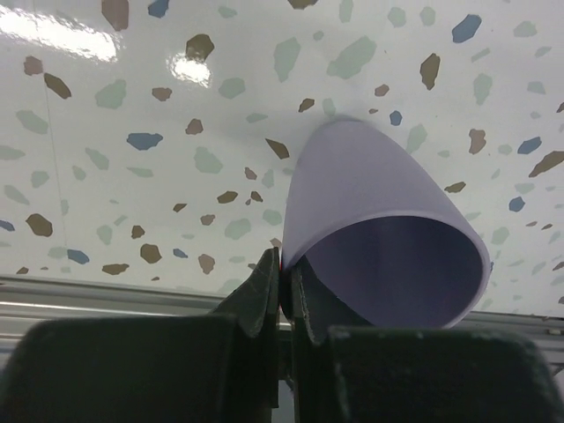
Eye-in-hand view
[request] Of the point at (197, 205) and the point at (124, 122), is the latter farther from the camera? Return a boolean.
[reply] false
[request] 10 centimetres — is the point at (536, 114) closer than that to the camera? Return a boolean.
[reply] false
[request] Is the point at (168, 225) or the point at (369, 202) the nearer one?
[reply] the point at (369, 202)
[request] The point at (283, 266) closer than 18 centimetres to the lens? Return a boolean.
[reply] true
[request] Depth to the point at (489, 55), please.
[reply] 19.3 centimetres
